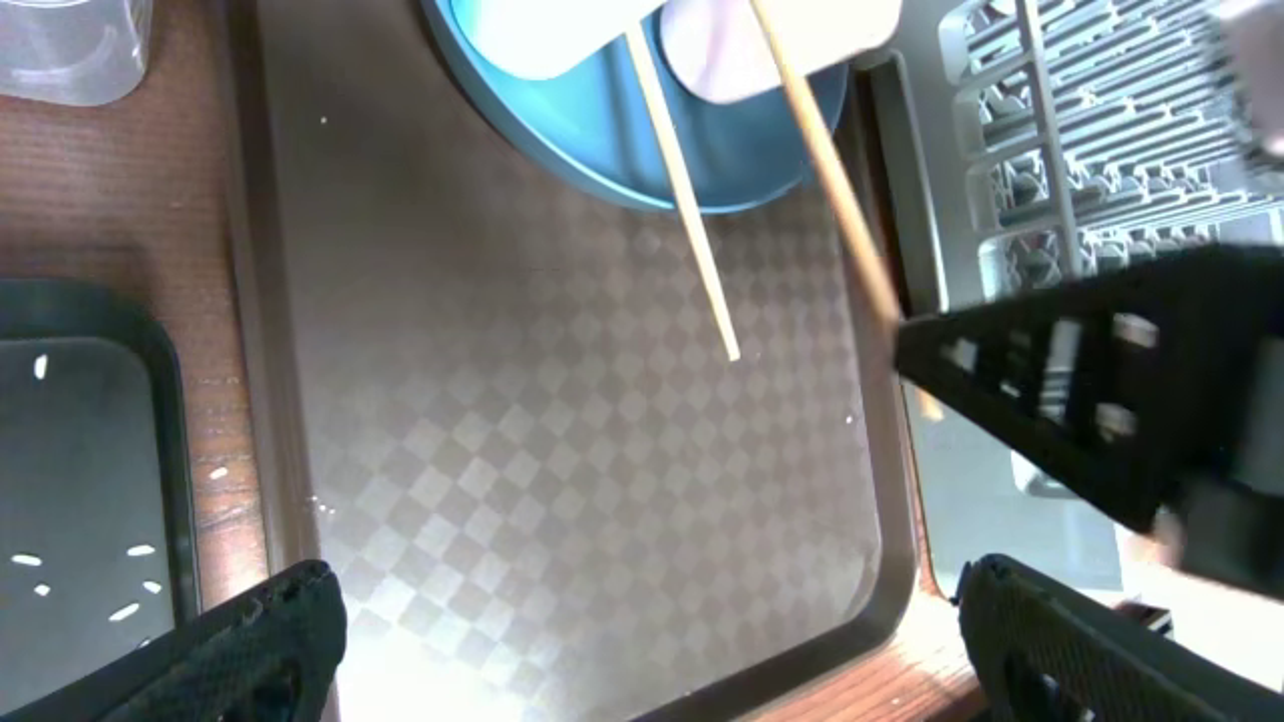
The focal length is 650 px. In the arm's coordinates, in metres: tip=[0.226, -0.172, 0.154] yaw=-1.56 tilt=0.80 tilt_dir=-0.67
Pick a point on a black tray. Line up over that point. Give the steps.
Black tray: at (95, 474)
Spot straight below the gripper: (398, 506)
Gap right in the picture ≈ -0.085 m
Gap up in the picture ≈ 0.012 m
Picture right, in the arm's axes = (cos(yaw), sin(yaw)) = (cos(-1.56), sin(-1.56)) = (0.011, -1.000)
Picture up, in the arm's axes = (-sin(yaw), cos(yaw)) = (1.000, 0.011)
Move = gap right × picture right + gap up × picture up = -0.085 × (0.011, -1.000) + 0.012 × (1.000, 0.011) = (0.011, 0.085) m
Goal = tip + move = (0.226, -0.172) + (0.011, 0.085) = (0.237, -0.087) m
Length of the move = √(0.011² + 0.085²) = 0.086 m
Lined up to begin with (within 0.02 m)? 0.086 ≥ 0.02, so no
